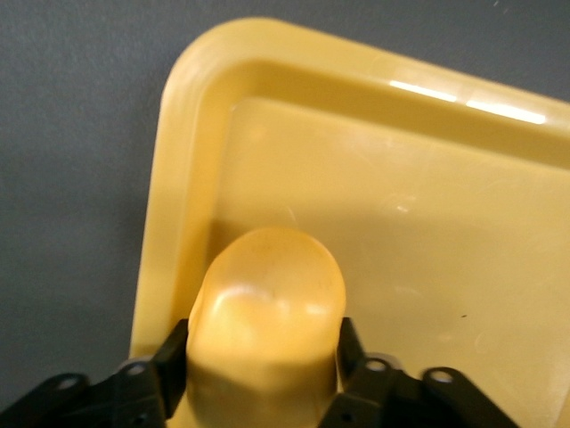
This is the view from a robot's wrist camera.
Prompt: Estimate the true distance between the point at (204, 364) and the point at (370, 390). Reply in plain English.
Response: About 58 mm.

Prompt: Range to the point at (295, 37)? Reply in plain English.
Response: Roughly 131 mm.

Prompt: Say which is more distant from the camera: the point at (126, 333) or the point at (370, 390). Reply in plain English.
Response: The point at (126, 333), by depth.

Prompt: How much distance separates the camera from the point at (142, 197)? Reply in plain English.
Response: Roughly 155 mm.

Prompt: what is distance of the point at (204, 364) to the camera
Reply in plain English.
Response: Looks like 122 mm.

